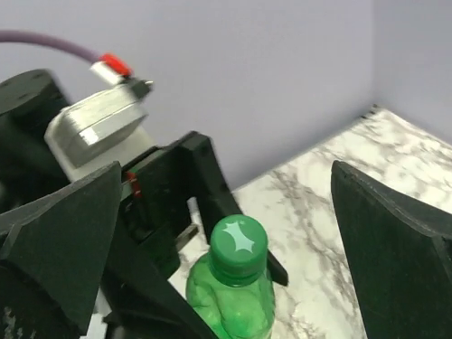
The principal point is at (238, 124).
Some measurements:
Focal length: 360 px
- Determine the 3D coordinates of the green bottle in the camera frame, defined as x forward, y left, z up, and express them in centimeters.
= [19.8, 0.5, -9.1]
